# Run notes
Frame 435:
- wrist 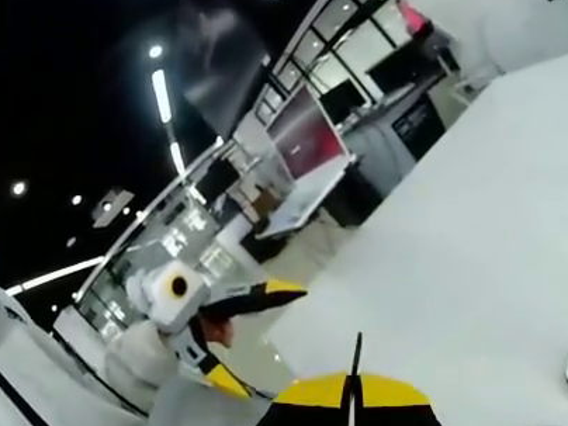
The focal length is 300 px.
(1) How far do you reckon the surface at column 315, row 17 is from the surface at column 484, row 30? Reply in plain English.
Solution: Close to 8.8 feet.
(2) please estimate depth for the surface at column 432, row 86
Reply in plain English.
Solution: That's 6.5 feet.
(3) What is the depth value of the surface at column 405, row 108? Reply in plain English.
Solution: It's roughly 6.6 feet from the lens.
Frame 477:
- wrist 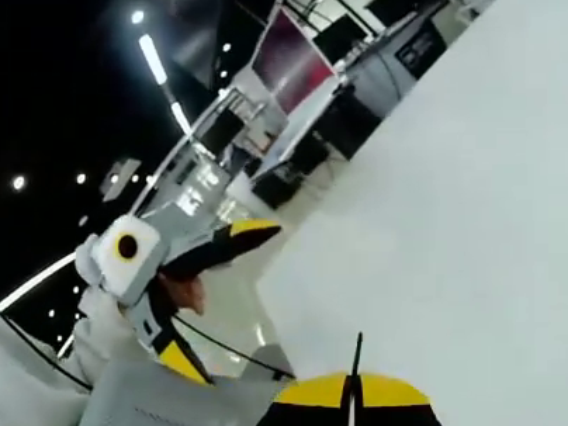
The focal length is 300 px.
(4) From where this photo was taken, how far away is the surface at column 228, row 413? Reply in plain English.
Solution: About 0.7 feet from the camera.
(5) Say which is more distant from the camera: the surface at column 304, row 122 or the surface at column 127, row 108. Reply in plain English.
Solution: The surface at column 127, row 108, I'd say.
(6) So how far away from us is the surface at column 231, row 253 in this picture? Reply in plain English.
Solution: Around 0.9 feet.
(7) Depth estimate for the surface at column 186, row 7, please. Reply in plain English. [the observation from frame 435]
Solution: Roughly 1.9 feet.
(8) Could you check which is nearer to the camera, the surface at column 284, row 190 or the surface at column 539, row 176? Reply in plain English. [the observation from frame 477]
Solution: the surface at column 539, row 176
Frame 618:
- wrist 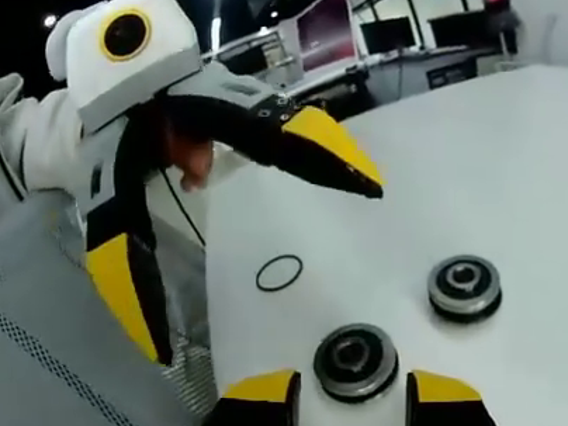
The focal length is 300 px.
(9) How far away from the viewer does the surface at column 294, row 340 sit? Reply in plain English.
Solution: It's 0.6 feet away.
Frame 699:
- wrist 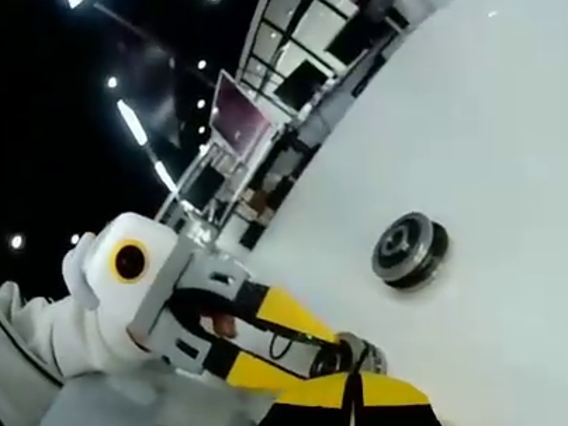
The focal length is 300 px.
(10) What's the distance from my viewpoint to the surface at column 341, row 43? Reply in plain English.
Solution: About 10.3 feet from the camera.
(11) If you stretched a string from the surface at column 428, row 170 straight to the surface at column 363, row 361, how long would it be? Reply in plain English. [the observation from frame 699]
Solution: Approximately 0.5 feet.
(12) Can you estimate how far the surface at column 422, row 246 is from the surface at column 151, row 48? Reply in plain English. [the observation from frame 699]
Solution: Looks like 2.4 feet.
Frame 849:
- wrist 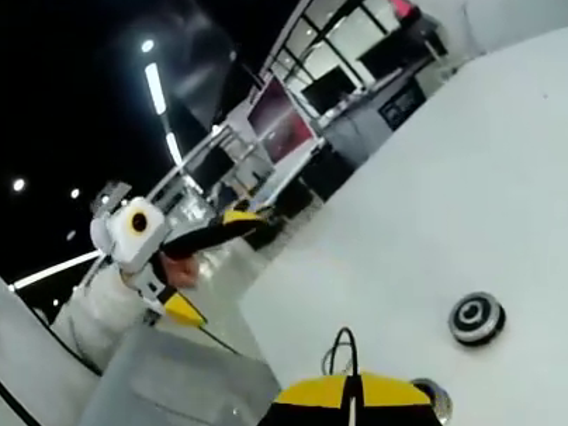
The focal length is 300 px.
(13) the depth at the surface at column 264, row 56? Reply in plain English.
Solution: The surface at column 264, row 56 sits about 15.0 feet away.
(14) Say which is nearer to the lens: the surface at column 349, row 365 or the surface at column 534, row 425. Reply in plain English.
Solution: The surface at column 534, row 425, I think.
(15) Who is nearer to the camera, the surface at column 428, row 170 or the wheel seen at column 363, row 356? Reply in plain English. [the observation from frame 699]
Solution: The closer one is the wheel seen at column 363, row 356.
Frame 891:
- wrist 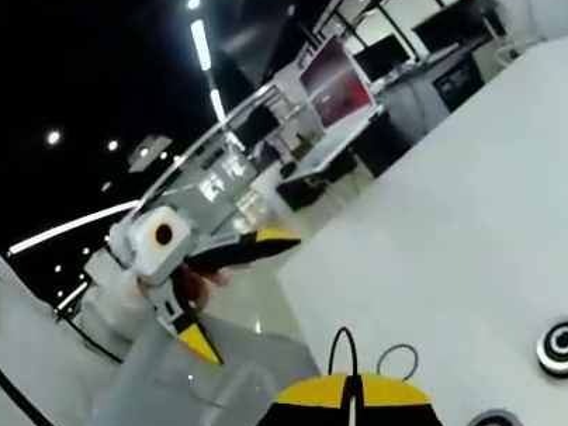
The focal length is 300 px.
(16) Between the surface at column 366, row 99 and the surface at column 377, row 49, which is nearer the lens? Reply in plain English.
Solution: The surface at column 366, row 99, I think.
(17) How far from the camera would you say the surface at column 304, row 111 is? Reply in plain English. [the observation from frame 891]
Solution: Roughly 15.3 feet from the viewpoint.
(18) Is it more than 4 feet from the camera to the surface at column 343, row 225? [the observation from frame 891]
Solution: No.
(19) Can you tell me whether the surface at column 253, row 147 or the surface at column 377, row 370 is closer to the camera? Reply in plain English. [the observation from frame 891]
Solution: Looks like the surface at column 377, row 370.
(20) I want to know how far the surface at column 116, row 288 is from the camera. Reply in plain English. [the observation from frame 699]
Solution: Close to 0.6 feet.
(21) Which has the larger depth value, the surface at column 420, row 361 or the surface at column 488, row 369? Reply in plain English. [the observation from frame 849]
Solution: The surface at column 420, row 361, I'd say.
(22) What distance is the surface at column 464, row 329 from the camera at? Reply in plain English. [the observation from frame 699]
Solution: Estimated at 0.3 feet.
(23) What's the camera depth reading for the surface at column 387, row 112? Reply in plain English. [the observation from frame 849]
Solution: Looks like 6.8 feet.
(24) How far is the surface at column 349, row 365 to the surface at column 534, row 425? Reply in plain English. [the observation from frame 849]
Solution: About 0.6 feet, straight-line.
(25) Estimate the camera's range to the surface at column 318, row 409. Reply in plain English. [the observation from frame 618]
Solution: Somewhere near 0.4 feet.
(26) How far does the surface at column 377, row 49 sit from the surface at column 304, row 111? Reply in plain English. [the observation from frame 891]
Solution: Best guess: 7.8 feet.
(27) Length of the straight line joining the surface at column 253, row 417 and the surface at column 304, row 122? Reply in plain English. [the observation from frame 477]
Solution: About 1.9 feet apart.
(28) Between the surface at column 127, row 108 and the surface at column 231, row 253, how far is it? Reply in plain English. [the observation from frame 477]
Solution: It comes to 13.3 feet.
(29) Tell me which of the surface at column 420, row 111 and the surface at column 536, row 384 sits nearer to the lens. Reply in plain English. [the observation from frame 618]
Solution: Closer: the surface at column 536, row 384
